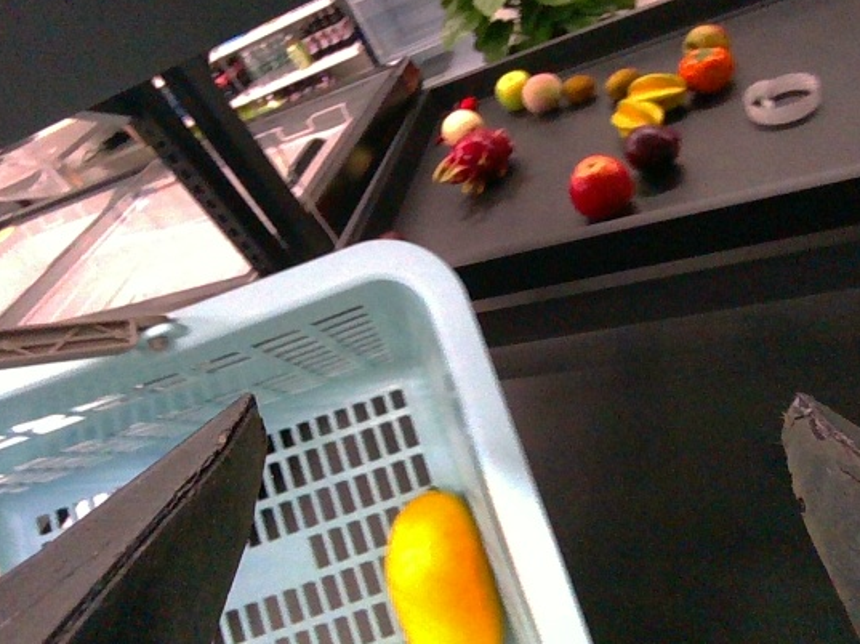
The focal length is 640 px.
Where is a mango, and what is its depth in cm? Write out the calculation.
Location: (442, 572)
Edges: (387, 587), (489, 560)
Apparent span = sqrt((489 - 387)^2 + (587 - 560)^2) = 106 px
True span: about 6.4 cm
Depth = focal length * true span / apparent span = 640 * 6.4 / 106 = 38.6 cm
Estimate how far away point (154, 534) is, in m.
0.068
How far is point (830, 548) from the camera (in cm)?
8.7
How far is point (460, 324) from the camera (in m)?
0.267
